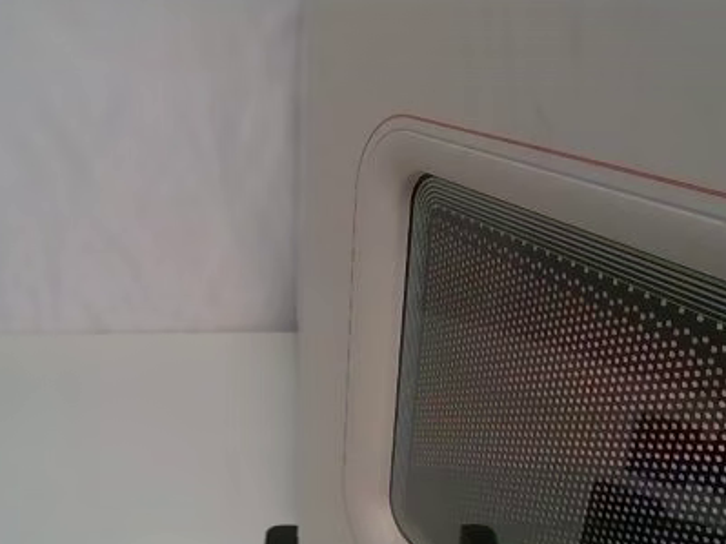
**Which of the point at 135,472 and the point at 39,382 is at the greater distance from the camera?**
the point at 39,382

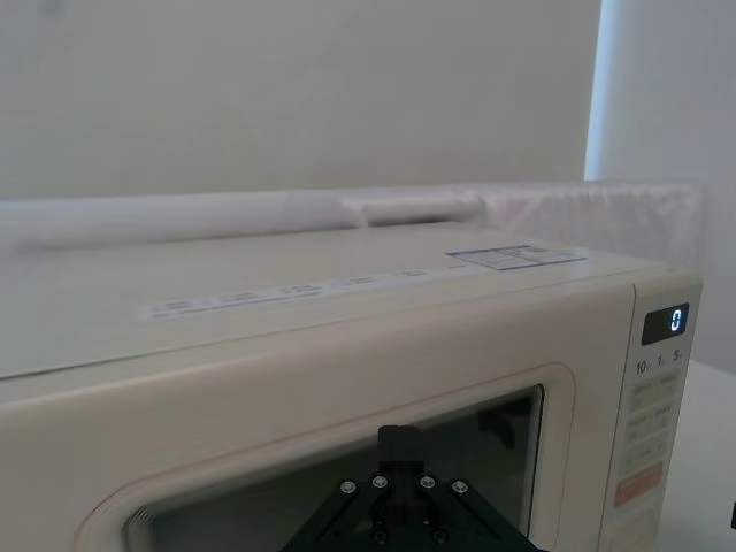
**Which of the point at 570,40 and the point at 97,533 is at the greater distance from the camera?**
the point at 570,40

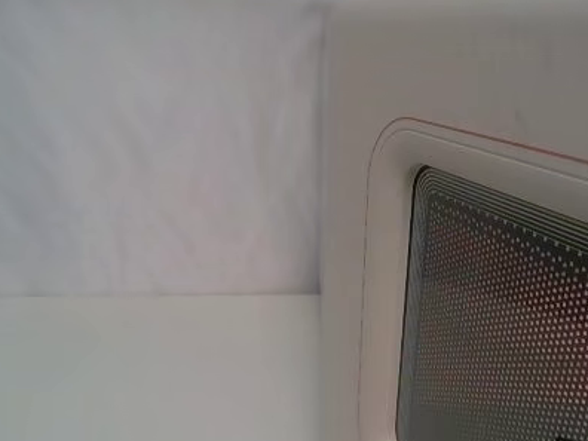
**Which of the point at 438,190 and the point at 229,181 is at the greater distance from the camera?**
the point at 229,181

